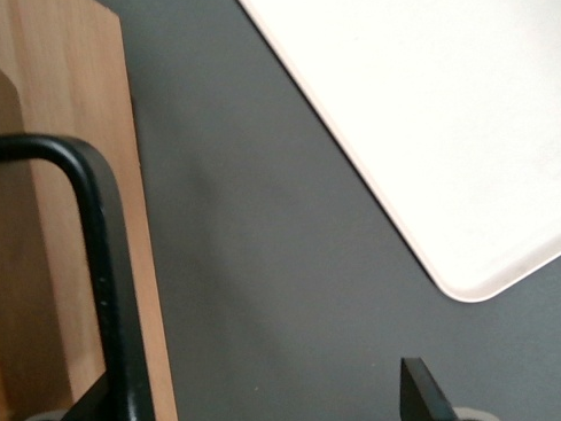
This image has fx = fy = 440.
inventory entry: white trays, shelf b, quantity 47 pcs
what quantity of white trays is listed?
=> 47 pcs
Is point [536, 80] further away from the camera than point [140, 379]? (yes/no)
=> Yes.
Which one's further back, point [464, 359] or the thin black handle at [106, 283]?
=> point [464, 359]
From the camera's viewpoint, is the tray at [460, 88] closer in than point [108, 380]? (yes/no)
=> No.
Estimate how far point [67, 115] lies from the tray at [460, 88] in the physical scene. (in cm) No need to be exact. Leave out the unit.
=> 30
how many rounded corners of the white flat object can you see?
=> just one
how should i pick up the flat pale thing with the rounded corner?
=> grip it by its edge and keep it level as you lift.
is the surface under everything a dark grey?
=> yes, it's dark grey
